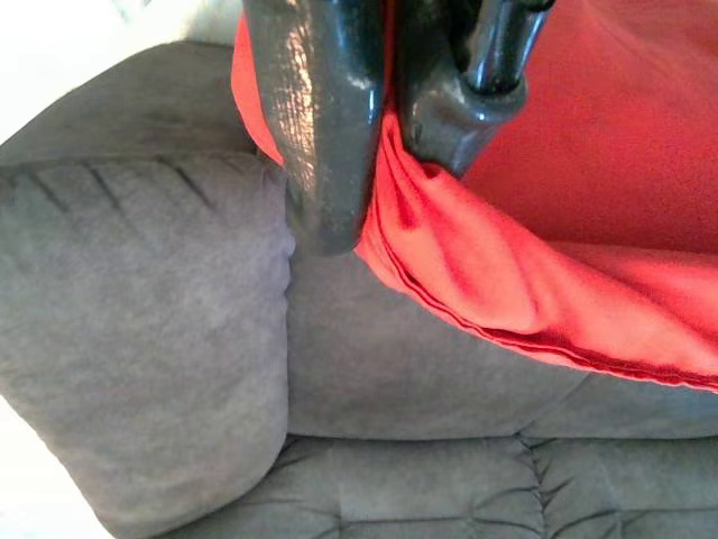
The distance from the camera to point <444, 445> is 904 millimetres.
Point <155, 192> lies at roughly 316 millimetres from the camera.
Point <546, 417> sits 887 millimetres from the camera.
